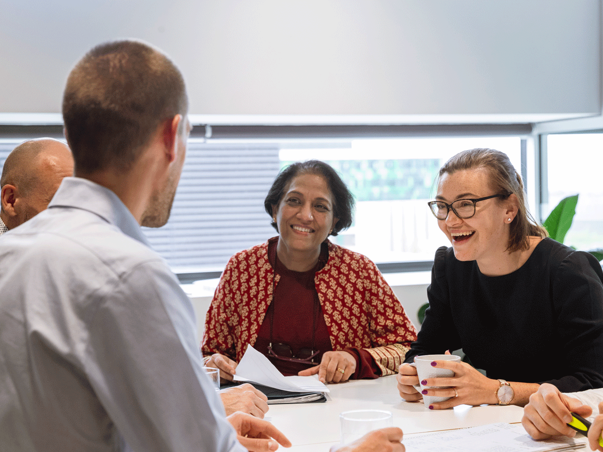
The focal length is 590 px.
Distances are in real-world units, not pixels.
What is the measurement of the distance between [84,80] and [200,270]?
268cm

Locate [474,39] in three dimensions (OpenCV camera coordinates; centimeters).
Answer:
(96, -103, 324)

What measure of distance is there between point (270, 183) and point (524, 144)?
174 centimetres

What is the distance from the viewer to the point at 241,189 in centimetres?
345

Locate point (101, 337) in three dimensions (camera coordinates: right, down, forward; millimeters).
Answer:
(-235, 131, 688)

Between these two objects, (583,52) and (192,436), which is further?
(583,52)

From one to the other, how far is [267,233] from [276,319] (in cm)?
128

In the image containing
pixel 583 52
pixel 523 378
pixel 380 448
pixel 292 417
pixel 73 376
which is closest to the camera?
pixel 73 376

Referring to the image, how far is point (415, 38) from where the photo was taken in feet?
10.4

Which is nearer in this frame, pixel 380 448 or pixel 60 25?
pixel 380 448

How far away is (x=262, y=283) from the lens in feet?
7.60

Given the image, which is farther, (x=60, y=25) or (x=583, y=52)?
(x=583, y=52)

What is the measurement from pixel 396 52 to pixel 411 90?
22cm

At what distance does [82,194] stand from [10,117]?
240 cm

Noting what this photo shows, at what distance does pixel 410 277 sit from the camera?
11.8 feet

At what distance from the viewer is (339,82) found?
306 cm

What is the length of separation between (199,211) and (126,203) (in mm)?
2587

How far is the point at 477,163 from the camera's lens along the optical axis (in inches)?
72.4

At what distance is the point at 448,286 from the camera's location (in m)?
1.99

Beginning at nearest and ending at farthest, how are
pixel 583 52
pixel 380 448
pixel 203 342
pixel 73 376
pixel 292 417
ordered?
1. pixel 73 376
2. pixel 380 448
3. pixel 292 417
4. pixel 203 342
5. pixel 583 52

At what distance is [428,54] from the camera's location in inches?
125

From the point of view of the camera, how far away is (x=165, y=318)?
0.70 m

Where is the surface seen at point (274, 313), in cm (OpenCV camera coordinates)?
(-10, 34, 227)
